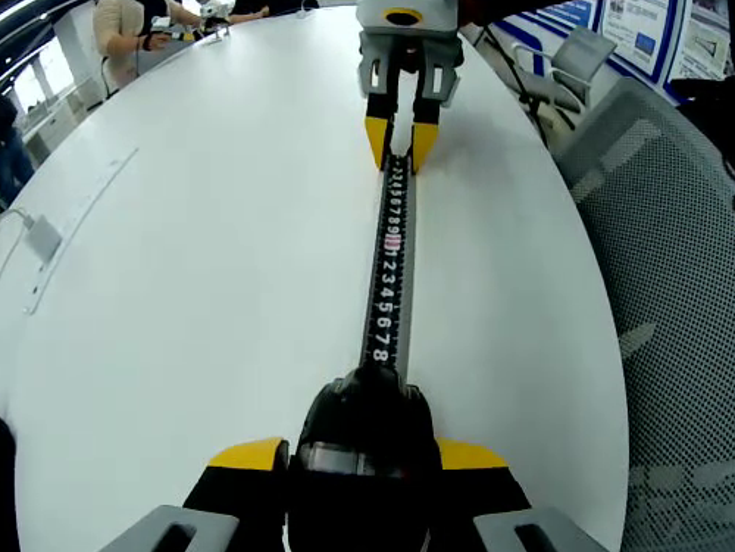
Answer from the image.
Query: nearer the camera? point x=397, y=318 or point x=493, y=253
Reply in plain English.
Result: For point x=397, y=318 versus point x=493, y=253, closer to the camera is point x=397, y=318.
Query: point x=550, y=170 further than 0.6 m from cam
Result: no
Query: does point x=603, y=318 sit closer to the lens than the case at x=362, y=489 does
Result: no
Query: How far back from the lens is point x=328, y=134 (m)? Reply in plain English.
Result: Measured from the camera, point x=328, y=134 is 0.329 m away.
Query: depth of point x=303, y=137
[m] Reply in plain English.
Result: Point x=303, y=137 appears at a camera distance of 0.328 m.
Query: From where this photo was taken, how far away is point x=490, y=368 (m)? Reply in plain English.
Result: The estimated depth of point x=490, y=368 from the camera is 0.179 m.
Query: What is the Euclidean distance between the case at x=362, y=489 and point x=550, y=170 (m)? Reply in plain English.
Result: The distance of the case at x=362, y=489 from point x=550, y=170 is about 0.350 m.
